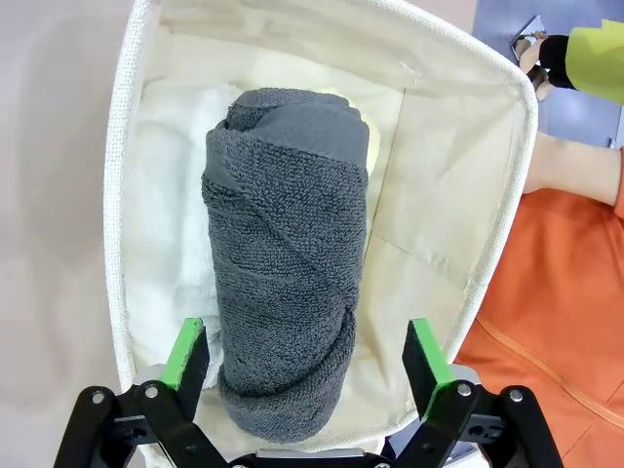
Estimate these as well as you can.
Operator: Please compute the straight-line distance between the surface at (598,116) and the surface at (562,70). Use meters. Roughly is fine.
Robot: 0.90 m
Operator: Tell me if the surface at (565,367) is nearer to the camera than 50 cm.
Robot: Yes
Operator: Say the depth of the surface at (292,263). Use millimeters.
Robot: 153 mm
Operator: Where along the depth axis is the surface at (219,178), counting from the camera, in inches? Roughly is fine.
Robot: 6 in
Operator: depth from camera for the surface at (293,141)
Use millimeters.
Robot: 135 mm
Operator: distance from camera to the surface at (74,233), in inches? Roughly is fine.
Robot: 9 in
